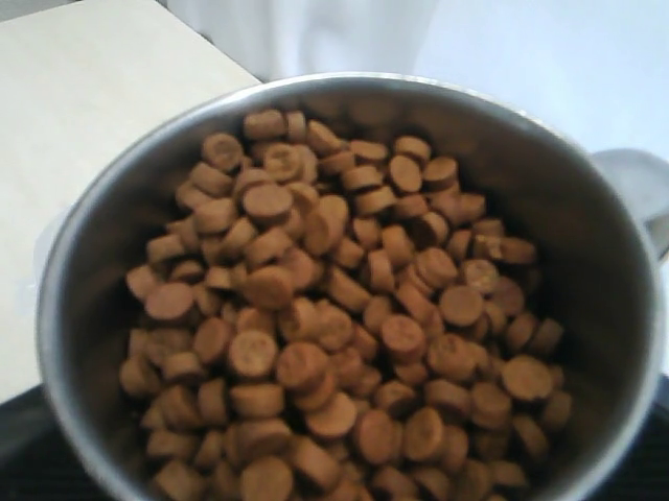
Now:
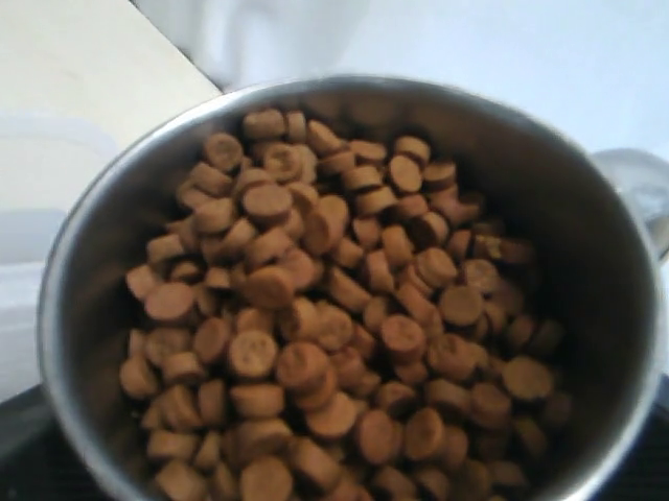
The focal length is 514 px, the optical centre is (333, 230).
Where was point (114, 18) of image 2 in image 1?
[197, 55]
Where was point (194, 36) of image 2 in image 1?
[271, 57]
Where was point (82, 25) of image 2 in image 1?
[170, 68]
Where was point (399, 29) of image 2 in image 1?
[474, 16]
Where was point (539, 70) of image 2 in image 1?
[637, 32]
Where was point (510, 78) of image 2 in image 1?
[604, 46]
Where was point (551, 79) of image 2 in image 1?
[652, 40]
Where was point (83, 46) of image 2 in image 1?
[174, 88]
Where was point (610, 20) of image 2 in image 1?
out of view
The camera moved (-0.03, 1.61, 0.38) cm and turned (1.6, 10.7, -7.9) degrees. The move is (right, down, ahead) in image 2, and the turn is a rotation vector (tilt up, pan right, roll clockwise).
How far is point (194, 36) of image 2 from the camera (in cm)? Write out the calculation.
Match in image 1: (271, 57)
Lens distortion: small
Corrected for the turn = (271, 57) rotated by (-1.6, -10.7, 7.9) degrees = (196, 53)
Parallax in y = 53 - 36 = 17 px
Pixels from centre = 53 - 230 = -177 px
Depth = (focal length × move down - pixels from centre × move ahead) / parallax = (514 × 1.61 - (-177) × 0.38) / 17 = (827.54 - (-67.26)) / 17 = 894.8 / 17 = 52.6 cm
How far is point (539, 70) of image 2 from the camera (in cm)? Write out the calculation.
Match in image 1: (637, 32)
Lens distortion: small
Corrected for the turn = (637, 32) rotated by (-1.6, -10.7, 7.9) degrees = (538, 98)
Parallax in y = 98 - 70 = 28 px
Pixels from centre = 98 - 230 = -132 px
Depth = (focal length × move down - pixels from centre × move ahead) / parallax = (514 × 1.61 - (-132) × 0.38) / 28 = (827.54 - (-50.16)) / 28 = 877.7 / 28 = 31.3 cm
